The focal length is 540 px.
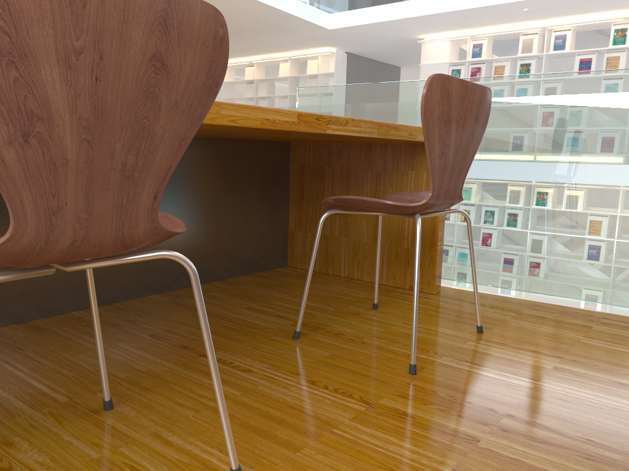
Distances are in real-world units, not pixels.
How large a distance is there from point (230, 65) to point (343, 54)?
105 inches

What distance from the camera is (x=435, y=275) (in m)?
2.01

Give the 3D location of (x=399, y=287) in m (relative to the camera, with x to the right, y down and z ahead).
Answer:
(0.33, 0.20, 2.11)

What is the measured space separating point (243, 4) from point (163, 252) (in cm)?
715

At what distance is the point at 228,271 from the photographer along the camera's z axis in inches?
85.9

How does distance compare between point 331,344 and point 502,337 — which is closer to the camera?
point 331,344

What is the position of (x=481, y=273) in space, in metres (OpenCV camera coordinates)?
(0.63, 0.14, 2.05)

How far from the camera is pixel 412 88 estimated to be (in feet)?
6.97

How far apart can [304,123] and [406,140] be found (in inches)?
21.6

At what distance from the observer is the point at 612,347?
1501 mm

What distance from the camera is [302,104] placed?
2.42m

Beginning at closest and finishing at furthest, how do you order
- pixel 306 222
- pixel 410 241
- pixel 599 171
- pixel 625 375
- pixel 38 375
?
pixel 38 375, pixel 625 375, pixel 599 171, pixel 410 241, pixel 306 222

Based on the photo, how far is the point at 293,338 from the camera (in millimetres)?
1495

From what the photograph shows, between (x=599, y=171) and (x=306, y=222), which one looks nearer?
(x=599, y=171)

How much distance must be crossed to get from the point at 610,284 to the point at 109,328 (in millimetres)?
1592

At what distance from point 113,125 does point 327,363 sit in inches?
34.2

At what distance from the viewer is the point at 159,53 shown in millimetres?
648

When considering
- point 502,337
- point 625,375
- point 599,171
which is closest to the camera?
point 625,375

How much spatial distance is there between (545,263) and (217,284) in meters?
1.21

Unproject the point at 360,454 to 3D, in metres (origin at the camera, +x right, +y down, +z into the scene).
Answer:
(0.08, 0.37, 0.92)

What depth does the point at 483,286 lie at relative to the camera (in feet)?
23.1

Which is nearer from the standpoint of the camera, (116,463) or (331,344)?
(116,463)

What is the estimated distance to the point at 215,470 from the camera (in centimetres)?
87
